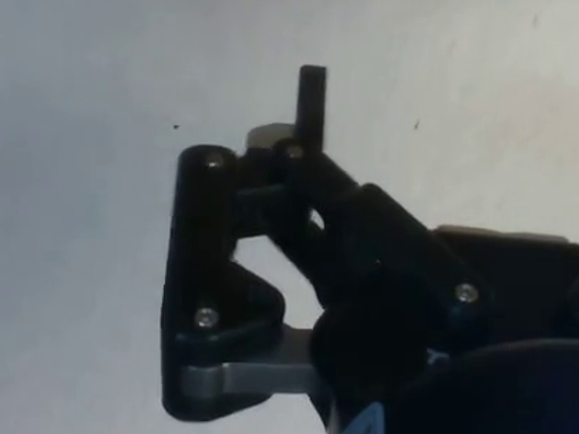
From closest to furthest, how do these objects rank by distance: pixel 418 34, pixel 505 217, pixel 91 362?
pixel 418 34 < pixel 505 217 < pixel 91 362

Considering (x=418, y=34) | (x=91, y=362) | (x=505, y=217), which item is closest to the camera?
(x=418, y=34)

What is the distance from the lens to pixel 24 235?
17.86 inches

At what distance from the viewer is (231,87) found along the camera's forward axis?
40.8cm

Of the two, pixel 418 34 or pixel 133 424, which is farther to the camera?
pixel 133 424

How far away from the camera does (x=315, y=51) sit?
1.304ft

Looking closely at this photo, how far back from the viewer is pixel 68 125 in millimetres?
420

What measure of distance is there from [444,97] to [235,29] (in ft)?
0.337

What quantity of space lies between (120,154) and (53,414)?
185mm

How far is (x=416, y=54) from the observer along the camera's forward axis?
0.397 metres

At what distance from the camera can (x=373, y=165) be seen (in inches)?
16.88

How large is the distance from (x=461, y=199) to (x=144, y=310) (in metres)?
0.183

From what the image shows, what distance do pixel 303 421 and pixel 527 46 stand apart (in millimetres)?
263

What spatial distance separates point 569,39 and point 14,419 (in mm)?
377

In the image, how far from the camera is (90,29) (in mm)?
395

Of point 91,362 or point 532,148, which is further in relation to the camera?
point 91,362

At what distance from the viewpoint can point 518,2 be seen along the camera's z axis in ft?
1.258

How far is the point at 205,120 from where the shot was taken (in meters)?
0.417

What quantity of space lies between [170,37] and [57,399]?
23.7 centimetres

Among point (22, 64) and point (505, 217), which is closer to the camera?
point (22, 64)

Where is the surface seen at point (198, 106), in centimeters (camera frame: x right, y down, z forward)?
(-4.3, -5.2, 41.3)

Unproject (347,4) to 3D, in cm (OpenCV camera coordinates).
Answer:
(2.6, -9.4, 38.6)

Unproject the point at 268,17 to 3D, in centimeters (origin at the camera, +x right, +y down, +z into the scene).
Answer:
(-0.9, -8.9, 39.0)
